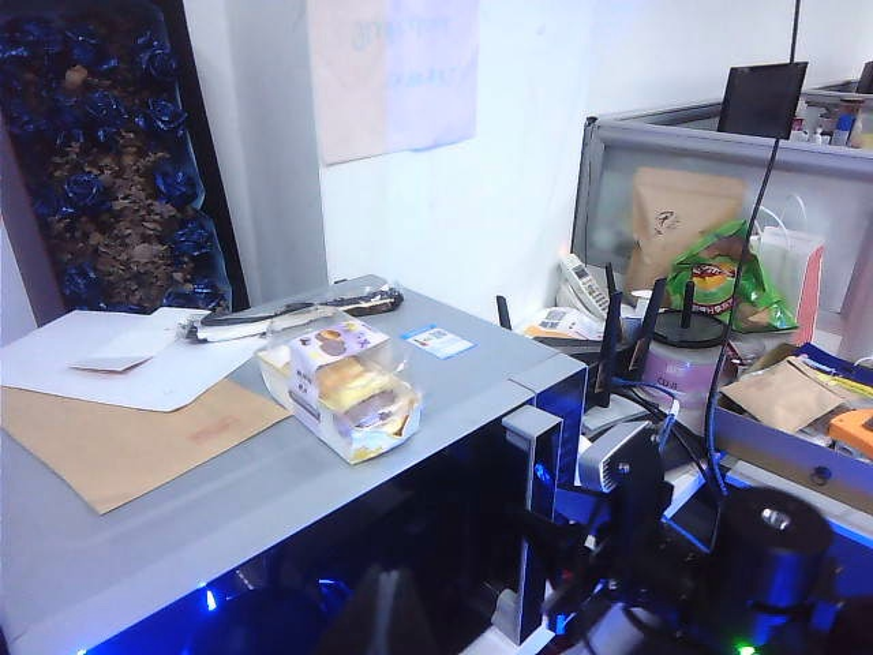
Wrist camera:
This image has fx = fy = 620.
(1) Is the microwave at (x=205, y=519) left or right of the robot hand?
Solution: Left
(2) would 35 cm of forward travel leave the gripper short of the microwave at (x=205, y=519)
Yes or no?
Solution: No
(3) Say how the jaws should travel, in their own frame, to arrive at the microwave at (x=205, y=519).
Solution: Left 13.7 cm; down 19.8 cm; forward 20.2 cm
